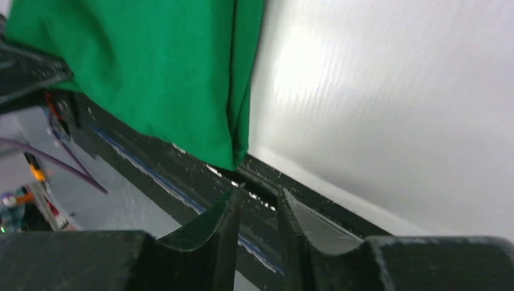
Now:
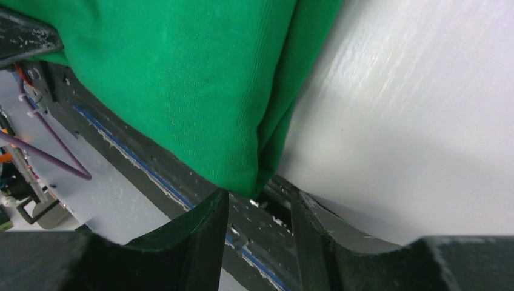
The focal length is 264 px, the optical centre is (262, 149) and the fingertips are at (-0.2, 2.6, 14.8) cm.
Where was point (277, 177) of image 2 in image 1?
[253, 162]
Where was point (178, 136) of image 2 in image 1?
[173, 122]
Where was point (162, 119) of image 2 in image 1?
[162, 111]
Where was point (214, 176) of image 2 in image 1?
[199, 149]
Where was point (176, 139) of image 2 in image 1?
[172, 126]
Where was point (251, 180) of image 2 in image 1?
[226, 153]
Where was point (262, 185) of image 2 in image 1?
[238, 162]
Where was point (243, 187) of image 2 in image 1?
[221, 159]
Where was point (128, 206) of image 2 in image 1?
[139, 215]
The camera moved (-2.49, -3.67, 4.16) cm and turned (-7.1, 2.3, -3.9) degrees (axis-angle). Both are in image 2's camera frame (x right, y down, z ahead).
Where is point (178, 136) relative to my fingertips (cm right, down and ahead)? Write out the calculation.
Same point in image 1: (173, 122)
Lens distortion: small
Corrected for the turn = (173, 122) rotated by (7.1, -2.3, 3.9) degrees = (162, 81)
Shift in y = 81 − 136 = -55 px
Pixels from centre = 81 − 149 = -68 px
Depth = (focal length × move down − pixels from centre × move ahead) ÷ shift = (264 × (-3.67) − (-68) × 4.16) ÷ (-55) = (-968.88 − (-282.88)) ÷ (-55) = -686 ÷ (-55) = 12.5 cm
Right of the camera = (x − centre x) × depth ÷ focal length = (178 − 262) × 12.5 ÷ 264 = -4.0 cm
Down from the camera = (y − centre y) × depth ÷ focal length = (136 − 149) × 12.5 ÷ 264 = -0.6 cm
From the fingertips = (right, down, depth) − fingertips = (-4.0, -0.6, 12.5) − (-0.2, 2.6, 14.8) = (-3.8, -3.2, -2.3) cm
If I closed now, would that point be between the fingertips? no
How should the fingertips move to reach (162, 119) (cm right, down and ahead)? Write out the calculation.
Same point in image 1: (162, 111)
Lens distortion: small
Corrected for the turn = (162, 111) rotated by (7.1, -2.3, 3.9) degrees = (151, 68)
Shift in y = 68 − 119 = -51 px
Pixels from centre = 68 − 149 = -81 px
Depth = (focal length × move down − pixels from centre × move ahead) ÷ shift = (264 × (-3.67) − (-81) × 4.16) ÷ (-51) = (-968.88 − (-336.96)) ÷ (-51) = -631.92 ÷ (-51) = 12.4 cm
Right of the camera = (x − centre x) × depth ÷ focal length = (162 − 262) × 12.4 ÷ 264 = -4.7 cm
Down from the camera = (y − centre y) × depth ÷ focal length = (119 − 149) × 12.4 ÷ 264 = -1.4 cm
From the fingertips = (right, down, depth) − fingertips = (-4.7, -1.4, 12.4) − (-0.2, 2.6, 14.8) = (-4.5, -4.0, -2.4) cm
If I closed now, would that point be between the fingertips? no
